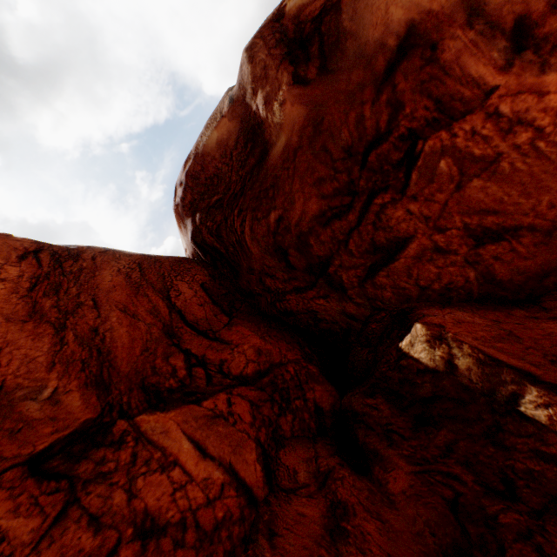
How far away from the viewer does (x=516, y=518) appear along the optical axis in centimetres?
374

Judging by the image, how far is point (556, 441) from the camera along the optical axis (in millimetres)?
4258

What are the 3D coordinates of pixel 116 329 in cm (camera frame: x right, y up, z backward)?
(-453, -142, -777)

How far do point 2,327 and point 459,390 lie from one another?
34.0 feet

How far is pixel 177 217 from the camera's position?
13781 mm

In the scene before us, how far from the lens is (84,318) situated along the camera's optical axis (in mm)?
7770

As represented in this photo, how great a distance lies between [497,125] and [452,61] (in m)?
1.70

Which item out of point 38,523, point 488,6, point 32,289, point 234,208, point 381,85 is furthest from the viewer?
point 234,208

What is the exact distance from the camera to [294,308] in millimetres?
10828

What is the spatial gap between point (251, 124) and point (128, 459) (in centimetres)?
1032

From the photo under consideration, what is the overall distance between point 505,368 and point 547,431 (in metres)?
1.00

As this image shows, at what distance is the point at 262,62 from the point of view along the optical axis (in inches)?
351

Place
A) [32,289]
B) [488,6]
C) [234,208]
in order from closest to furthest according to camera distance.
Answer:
1. [488,6]
2. [32,289]
3. [234,208]

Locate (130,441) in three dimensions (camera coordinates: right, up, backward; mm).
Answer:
(-2845, -3129, -5340)

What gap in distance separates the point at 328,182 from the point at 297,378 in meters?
5.94

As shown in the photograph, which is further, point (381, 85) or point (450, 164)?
point (381, 85)

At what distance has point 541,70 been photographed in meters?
4.88

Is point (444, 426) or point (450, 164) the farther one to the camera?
point (450, 164)

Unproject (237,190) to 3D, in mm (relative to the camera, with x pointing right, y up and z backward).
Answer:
(-1618, 3457, -10898)

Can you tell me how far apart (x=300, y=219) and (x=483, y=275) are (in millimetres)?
5124

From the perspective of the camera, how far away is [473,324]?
20.4ft

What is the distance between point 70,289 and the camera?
27.8ft
